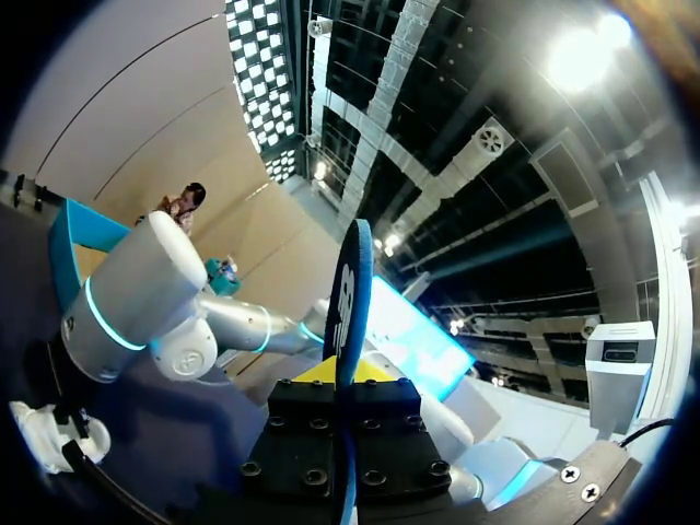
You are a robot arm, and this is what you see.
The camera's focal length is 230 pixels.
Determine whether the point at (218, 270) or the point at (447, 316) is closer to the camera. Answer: the point at (218, 270)
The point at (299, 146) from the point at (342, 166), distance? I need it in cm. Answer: approx. 193 centimeters
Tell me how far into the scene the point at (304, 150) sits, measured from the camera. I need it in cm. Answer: approx. 771 centimeters
